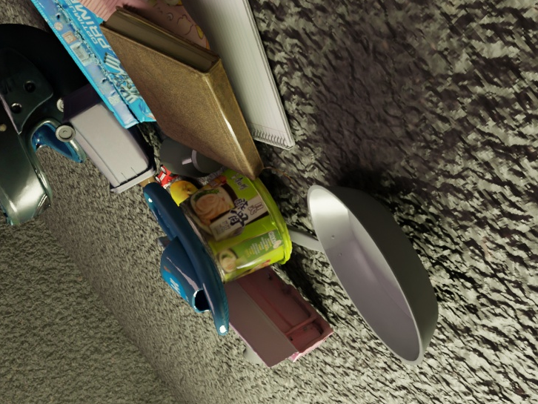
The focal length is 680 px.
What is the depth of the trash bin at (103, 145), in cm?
106.8
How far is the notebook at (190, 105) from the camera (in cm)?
74.1
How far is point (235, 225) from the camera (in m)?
0.817
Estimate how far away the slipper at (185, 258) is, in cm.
82.4
